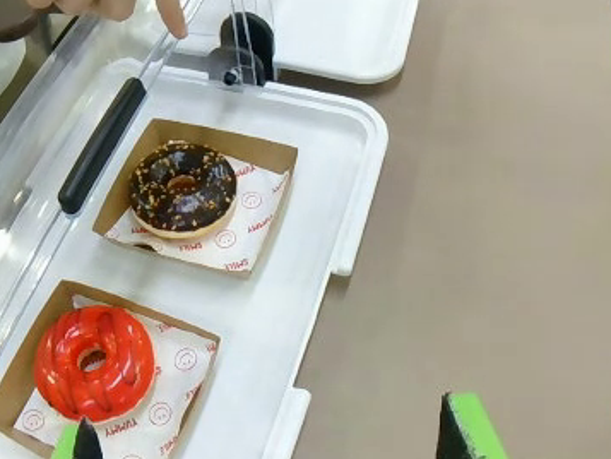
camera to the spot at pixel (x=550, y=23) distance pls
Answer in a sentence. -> I'd say 689mm.
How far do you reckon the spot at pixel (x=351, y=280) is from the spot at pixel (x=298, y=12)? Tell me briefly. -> Roughly 333mm in a straight line.
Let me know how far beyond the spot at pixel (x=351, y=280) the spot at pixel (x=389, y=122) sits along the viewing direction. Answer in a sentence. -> The spot at pixel (x=389, y=122) is farther by 89mm.
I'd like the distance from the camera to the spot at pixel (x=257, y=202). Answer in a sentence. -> The spot at pixel (x=257, y=202) sits about 535mm away.
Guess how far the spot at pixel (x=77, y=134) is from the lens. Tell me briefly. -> Somewhere near 339mm.
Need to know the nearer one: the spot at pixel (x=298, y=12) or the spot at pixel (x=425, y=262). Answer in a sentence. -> The spot at pixel (x=425, y=262) is closer.
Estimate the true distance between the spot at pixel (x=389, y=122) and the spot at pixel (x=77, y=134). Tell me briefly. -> Just about 338mm.
